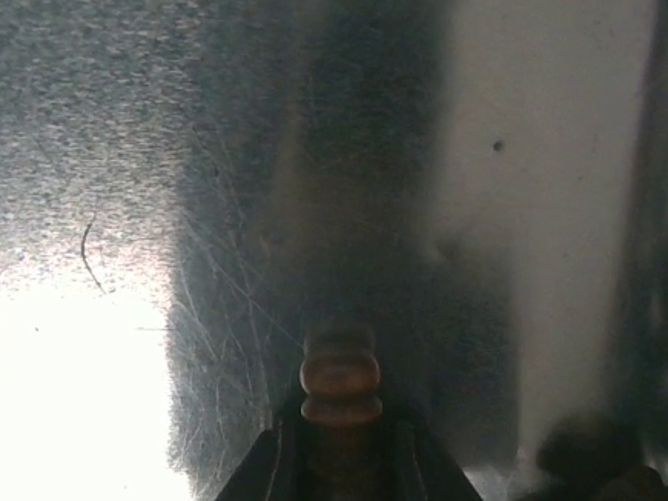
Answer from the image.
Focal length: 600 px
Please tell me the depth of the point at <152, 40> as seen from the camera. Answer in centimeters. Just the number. 8.3
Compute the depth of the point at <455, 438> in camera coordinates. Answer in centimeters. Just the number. 9.7
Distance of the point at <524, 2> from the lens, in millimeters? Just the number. 83
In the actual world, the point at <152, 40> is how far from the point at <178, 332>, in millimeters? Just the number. 43
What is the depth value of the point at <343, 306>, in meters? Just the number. 0.092
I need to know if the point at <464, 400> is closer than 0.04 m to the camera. Nope.
